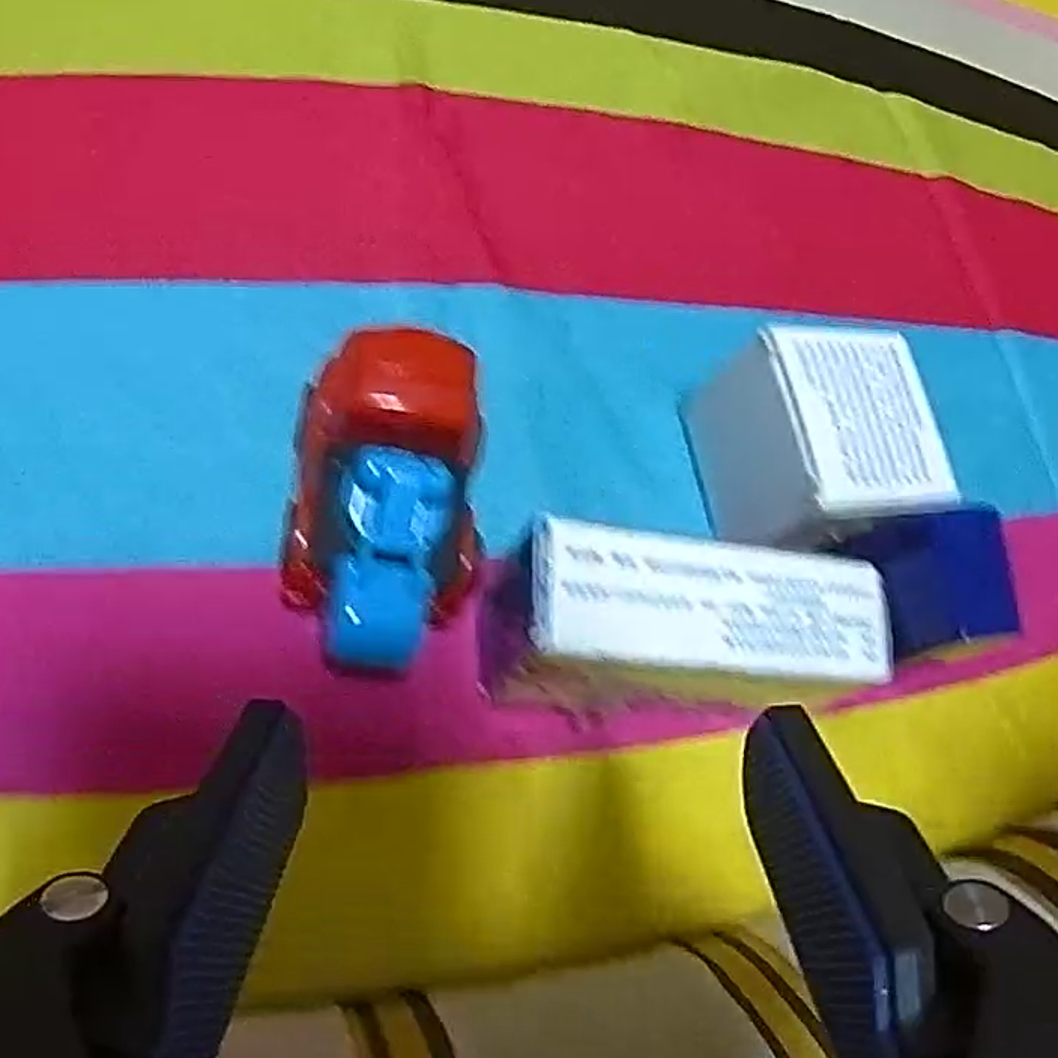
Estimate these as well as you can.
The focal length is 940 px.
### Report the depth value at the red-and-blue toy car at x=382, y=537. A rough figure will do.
6 inches

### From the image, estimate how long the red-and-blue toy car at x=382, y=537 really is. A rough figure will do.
2 inches

